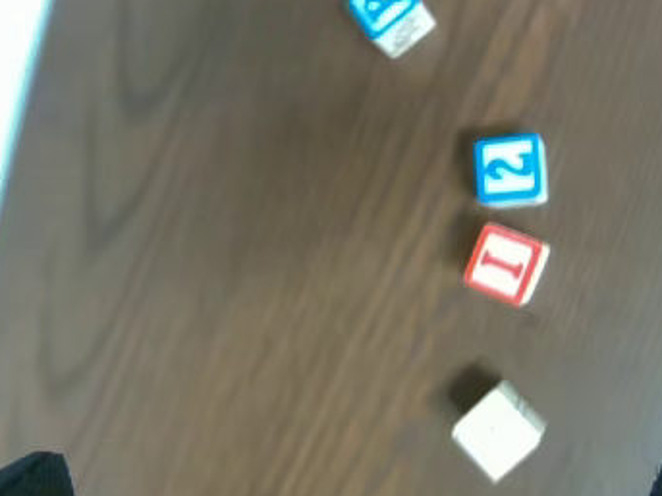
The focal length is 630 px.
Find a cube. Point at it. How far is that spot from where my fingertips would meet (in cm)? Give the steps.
Where the fingertips would meet: at (347, 486), depth ~ 9.5 cm
Cube: at (496, 431), depth ~ 29.2 cm
Ahead = object depth - fingertip depth = 29.2 - 9.5 = 19.7 cm
Right of the fingertips ~ 6.8 cm
Down from the fingertips ~ 4.4 cm
Total distance = sqrt(ahead**2 + right**2 + down**2) = sqrt(19.7**2 + 6.8**2 + 4.4**2) = 21.3 cm
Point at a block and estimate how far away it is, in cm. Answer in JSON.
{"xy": [390, 12], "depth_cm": 31.4}
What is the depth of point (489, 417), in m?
0.29
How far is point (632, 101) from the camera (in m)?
0.30
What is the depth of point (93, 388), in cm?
42.4
